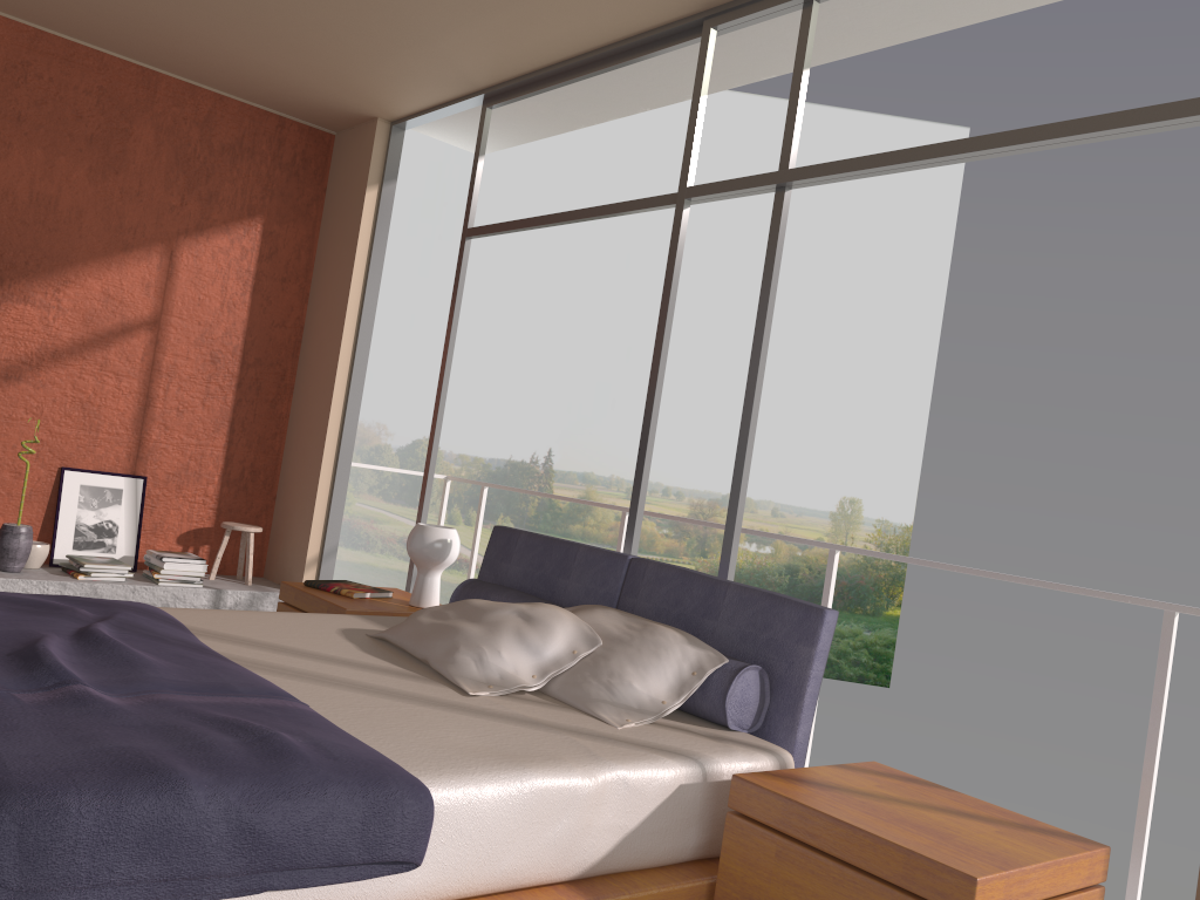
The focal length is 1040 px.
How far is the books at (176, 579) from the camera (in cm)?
587.7
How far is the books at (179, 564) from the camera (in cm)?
588.0
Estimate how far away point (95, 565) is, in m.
5.630
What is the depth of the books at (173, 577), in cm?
588.2
